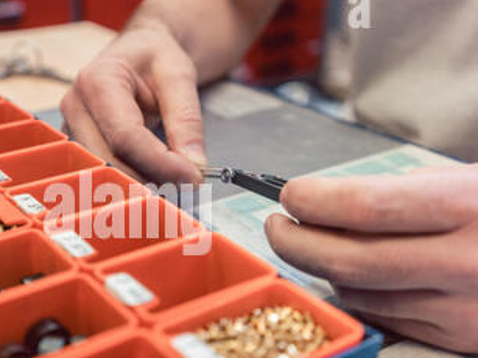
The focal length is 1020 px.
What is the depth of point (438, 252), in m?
0.403
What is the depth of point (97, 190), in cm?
48.8
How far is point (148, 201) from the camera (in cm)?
45.0
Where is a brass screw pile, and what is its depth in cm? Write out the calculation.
Position in the image: (263, 341)
Opposite edges: (214, 349), (324, 330)
Size in the image = √((324 - 214)² + (349 - 330)²) = 112 px
Physical size ≈ 4.2 cm
Depth = focal length × physical size / size in the image = 1020 × 4.2 / 112 = 38.2 cm
